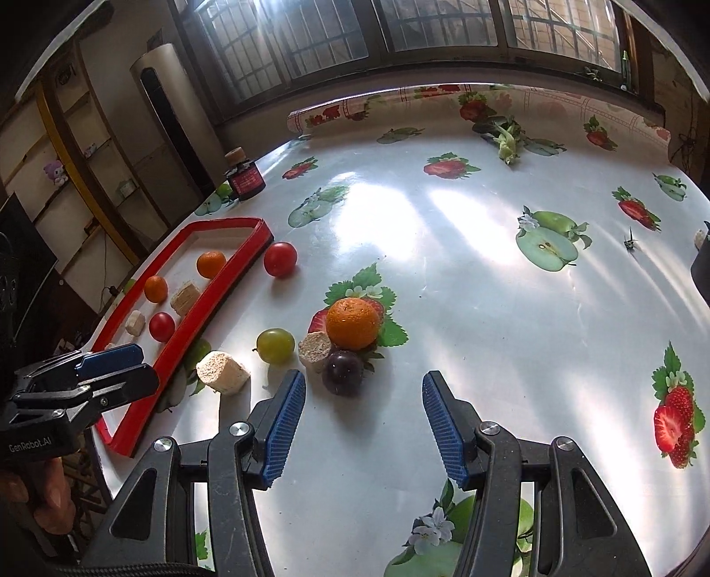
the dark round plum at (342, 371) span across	0.9 in
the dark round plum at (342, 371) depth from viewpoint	6.0 in
